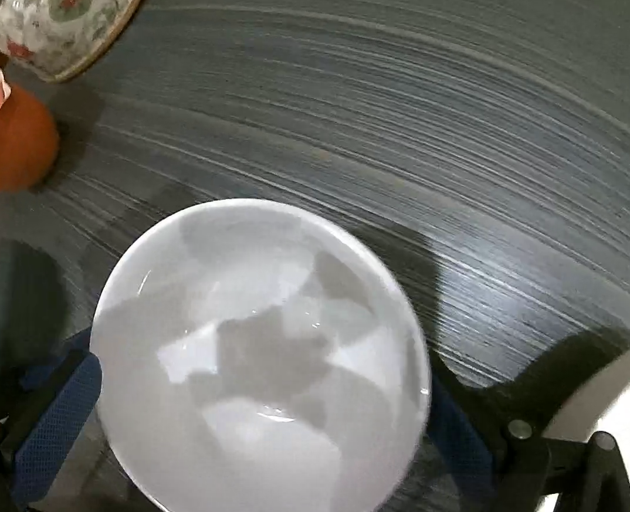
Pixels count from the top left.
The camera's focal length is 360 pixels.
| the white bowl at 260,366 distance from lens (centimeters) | 14 |
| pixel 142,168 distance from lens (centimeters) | 19 |
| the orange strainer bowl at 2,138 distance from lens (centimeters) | 15 |
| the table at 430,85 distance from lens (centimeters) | 15 |
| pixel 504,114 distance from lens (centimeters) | 14 |
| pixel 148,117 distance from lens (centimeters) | 19 |
